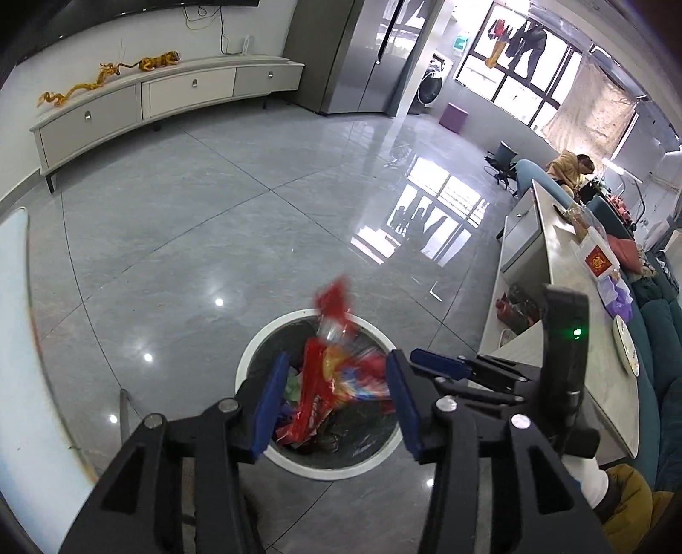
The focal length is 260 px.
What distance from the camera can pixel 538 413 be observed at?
11.5cm

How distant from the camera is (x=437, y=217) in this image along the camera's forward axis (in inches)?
48.21

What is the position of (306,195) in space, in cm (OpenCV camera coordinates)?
(-12.3, -37.1, 101.5)

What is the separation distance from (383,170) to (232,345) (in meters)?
1.235

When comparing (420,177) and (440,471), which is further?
(420,177)

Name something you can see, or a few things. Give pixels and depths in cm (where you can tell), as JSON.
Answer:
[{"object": "red snack bag", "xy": [337, 379]}, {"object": "grey tiled floor", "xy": [256, 213], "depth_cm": 88.1}, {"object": "white-rimmed trash bin", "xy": [273, 452]}]

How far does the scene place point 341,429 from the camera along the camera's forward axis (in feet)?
1.540

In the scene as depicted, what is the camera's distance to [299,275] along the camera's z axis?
77.4 cm

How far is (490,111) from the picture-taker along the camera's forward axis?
2.540 meters

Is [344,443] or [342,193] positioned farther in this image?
[342,193]

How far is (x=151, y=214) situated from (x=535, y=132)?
4.236m

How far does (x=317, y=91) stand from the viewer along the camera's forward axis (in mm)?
1537

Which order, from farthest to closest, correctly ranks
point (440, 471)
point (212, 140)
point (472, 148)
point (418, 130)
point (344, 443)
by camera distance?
1. point (472, 148)
2. point (418, 130)
3. point (212, 140)
4. point (344, 443)
5. point (440, 471)

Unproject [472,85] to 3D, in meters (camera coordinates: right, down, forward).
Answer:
(1.941, -2.876, 2.522)

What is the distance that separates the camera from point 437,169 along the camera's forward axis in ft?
5.487

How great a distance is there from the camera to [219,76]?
41.46 inches

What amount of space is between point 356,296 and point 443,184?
3.993 feet

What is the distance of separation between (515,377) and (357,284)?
2.156 feet
